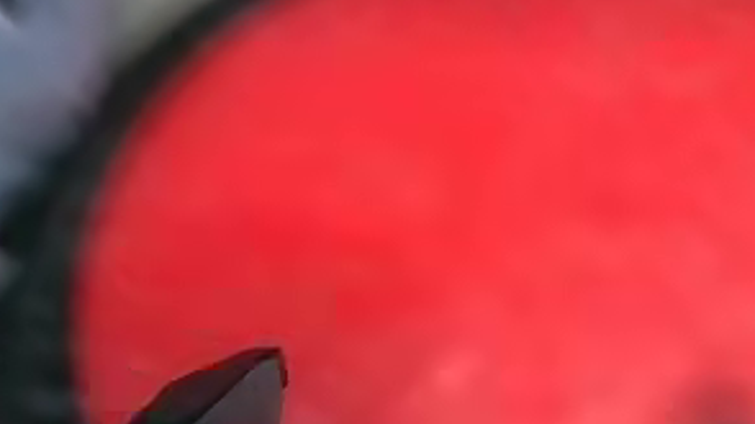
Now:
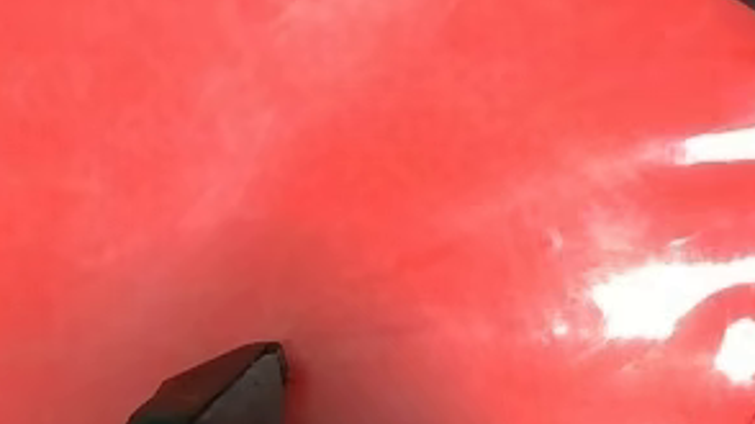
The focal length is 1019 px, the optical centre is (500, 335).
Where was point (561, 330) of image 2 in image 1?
out of view
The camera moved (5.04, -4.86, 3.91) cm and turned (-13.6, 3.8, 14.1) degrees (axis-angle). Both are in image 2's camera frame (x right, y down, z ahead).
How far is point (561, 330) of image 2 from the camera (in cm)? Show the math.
In image 1: out of view, so can't triangulate
Depth by eye: about 12.7 cm
